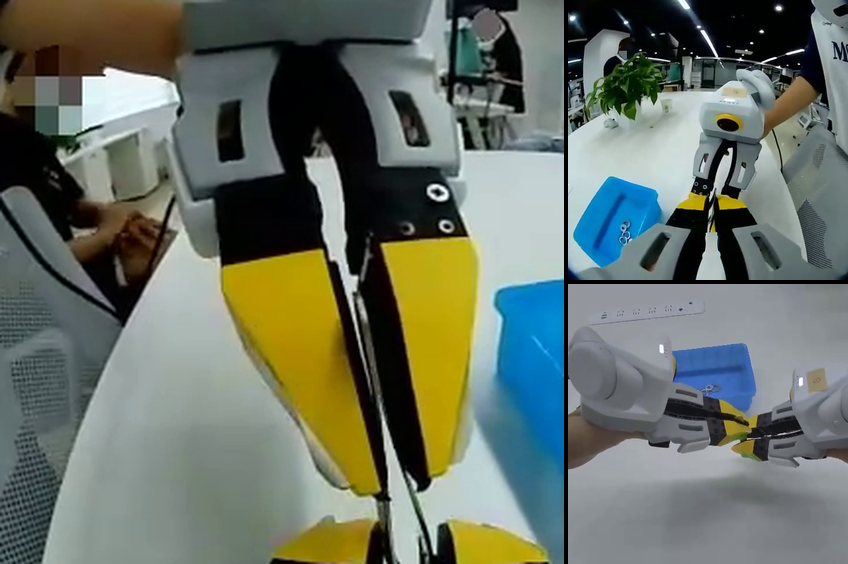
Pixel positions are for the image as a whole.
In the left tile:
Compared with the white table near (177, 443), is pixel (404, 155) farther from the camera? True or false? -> false
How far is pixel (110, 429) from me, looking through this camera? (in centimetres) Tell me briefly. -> Relative to the camera, pixel (110, 429) sits at a depth of 23.5 cm.
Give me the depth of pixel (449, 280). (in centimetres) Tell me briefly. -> From where the picture was taken, pixel (449, 280) is about 7.7 cm away.
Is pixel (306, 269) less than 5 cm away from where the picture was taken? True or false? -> false
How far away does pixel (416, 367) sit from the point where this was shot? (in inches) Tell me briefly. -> The range from the camera to pixel (416, 367) is 2.8 in.
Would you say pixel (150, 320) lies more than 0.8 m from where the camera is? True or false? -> false
